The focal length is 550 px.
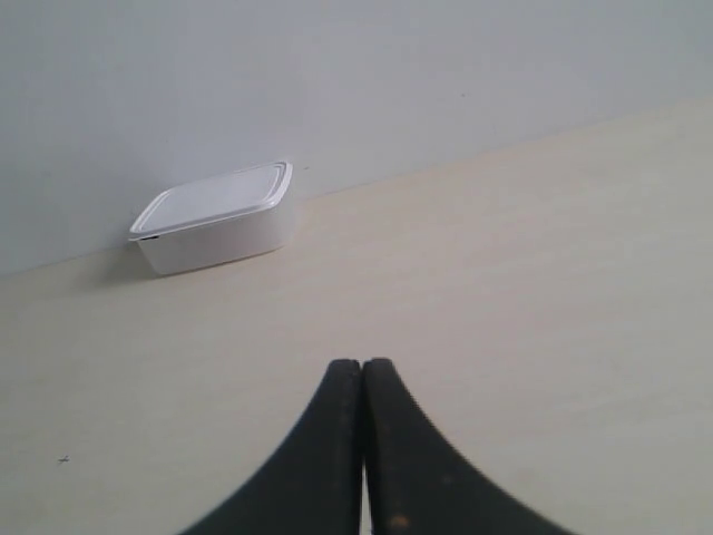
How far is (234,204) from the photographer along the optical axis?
61.6 cm

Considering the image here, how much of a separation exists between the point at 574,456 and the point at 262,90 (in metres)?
0.520

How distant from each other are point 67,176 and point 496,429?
62.9 cm

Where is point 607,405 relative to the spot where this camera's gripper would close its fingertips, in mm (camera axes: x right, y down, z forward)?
(152, 62, 216)

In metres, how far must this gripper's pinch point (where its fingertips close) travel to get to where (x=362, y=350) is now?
0.322

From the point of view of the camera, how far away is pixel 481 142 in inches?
27.68

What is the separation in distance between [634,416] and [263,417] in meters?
0.245

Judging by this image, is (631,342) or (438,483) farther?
(631,342)

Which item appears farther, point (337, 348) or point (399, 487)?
point (337, 348)

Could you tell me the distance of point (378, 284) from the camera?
0.513 metres

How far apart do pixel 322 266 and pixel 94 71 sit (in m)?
0.361

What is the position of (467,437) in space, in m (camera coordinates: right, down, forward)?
(0.070, 0.118, 0.342)

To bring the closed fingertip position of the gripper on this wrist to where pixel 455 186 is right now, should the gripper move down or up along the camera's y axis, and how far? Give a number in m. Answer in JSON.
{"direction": "up", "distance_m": 0.105}

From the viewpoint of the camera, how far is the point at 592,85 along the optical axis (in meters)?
0.667

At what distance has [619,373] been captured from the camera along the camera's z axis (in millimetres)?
354

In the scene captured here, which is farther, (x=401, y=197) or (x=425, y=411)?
(x=401, y=197)

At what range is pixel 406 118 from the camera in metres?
0.683

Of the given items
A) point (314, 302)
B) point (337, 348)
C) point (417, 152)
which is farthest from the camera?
point (417, 152)

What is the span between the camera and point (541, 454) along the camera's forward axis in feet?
1.046

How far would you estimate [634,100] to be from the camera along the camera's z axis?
67.9 cm

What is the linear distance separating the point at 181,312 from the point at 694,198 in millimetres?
500

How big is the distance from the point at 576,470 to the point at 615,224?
0.862 feet

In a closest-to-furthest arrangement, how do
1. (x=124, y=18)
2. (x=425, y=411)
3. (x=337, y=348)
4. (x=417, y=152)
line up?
(x=425, y=411), (x=337, y=348), (x=124, y=18), (x=417, y=152)

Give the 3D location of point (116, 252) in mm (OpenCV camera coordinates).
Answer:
(-323, 7, 749)

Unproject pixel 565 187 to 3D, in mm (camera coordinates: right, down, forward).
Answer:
(219, -62, 575)

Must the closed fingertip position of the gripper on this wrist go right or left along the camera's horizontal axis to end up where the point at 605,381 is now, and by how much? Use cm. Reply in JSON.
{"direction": "right", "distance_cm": 15.7}

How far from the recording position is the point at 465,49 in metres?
0.640
